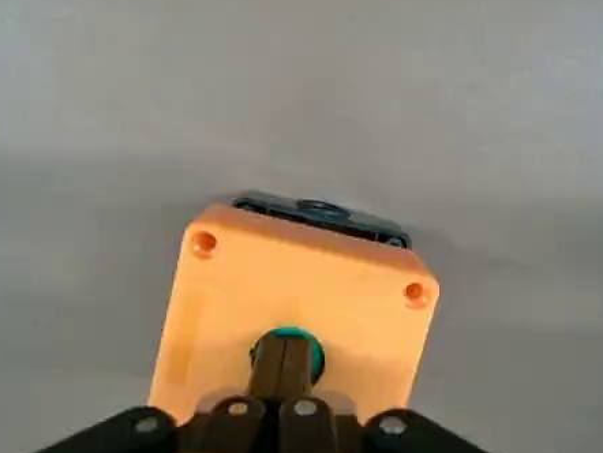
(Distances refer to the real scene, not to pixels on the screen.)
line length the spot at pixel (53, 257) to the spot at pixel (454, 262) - 7 inches.
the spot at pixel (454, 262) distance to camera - 9 inches.
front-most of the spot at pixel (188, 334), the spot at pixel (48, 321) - The spot at pixel (188, 334).
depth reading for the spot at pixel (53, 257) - 9 inches.
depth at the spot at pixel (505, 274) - 9 inches.
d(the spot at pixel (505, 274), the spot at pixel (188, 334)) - 6 inches.
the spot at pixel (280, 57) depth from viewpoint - 9 inches.
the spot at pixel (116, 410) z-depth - 10 inches.
